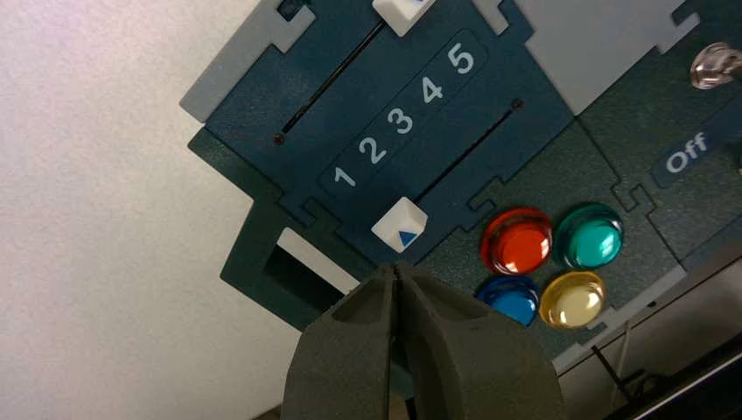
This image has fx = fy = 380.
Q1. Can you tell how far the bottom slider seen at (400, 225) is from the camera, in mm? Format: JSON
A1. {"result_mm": 142}

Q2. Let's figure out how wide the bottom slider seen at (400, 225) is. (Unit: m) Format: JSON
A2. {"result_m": 0.019}

